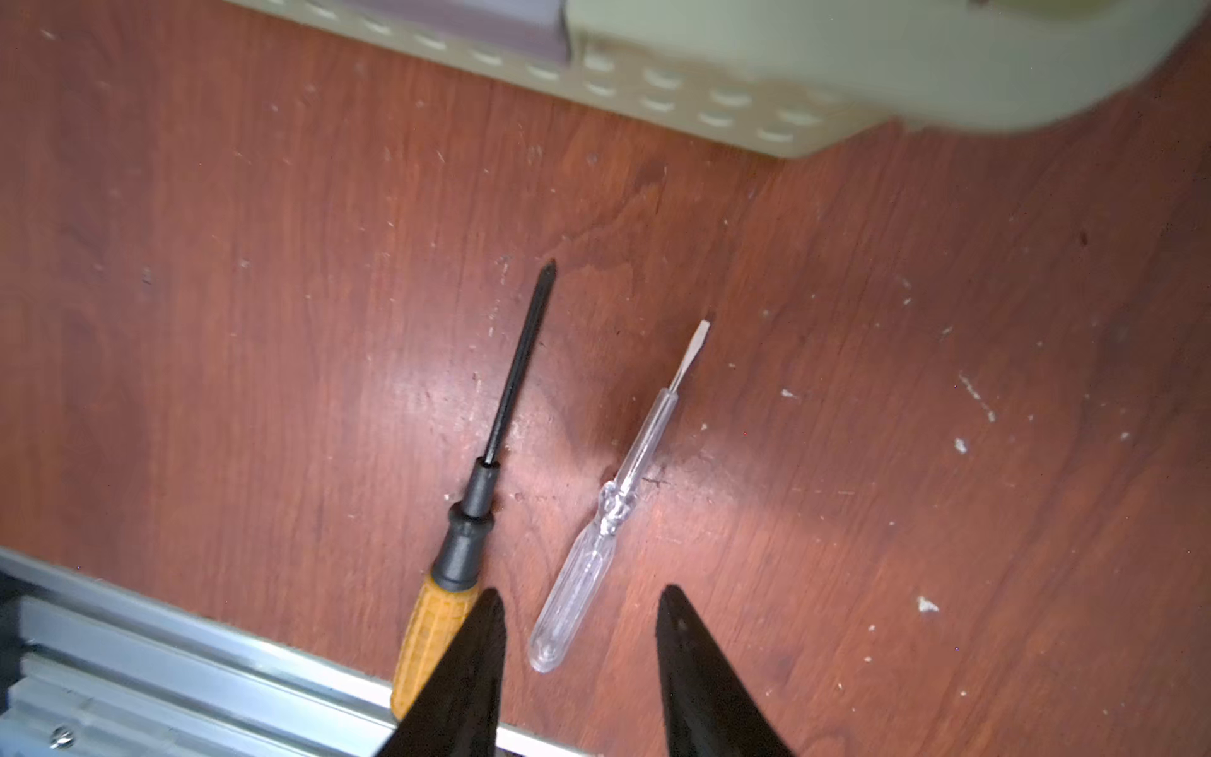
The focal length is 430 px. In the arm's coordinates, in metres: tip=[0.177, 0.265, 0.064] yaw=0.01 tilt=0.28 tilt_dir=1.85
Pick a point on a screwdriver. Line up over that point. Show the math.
Screwdriver: pixel (590, 556)
Where the gripper would land: (602, 502)
Error right in the image ≈ -0.004 m
Error up in the image ≈ -0.019 m
Image right, in the arm's axes = (cos(yaw), sin(yaw)) = (cos(0.01), sin(0.01)) = (1.000, 0.010)
Image up, in the arm's axes = (-sin(yaw), cos(yaw)) = (-0.010, 1.000)
Move = error right * image right + error up * image up = -0.004 * (1.000, 0.010) + (-0.019) * (-0.010, 1.000) = (-0.004, -0.019) m
Goal = tip + move = (0.177, 0.265) + (-0.004, -0.019) = (0.173, 0.246) m
Length of the move = sqrt((-0.004)^2 + (-0.019)^2) = 0.019 m
Already lined up (within 0.02 m)? 0.019 < 0.02, so yes
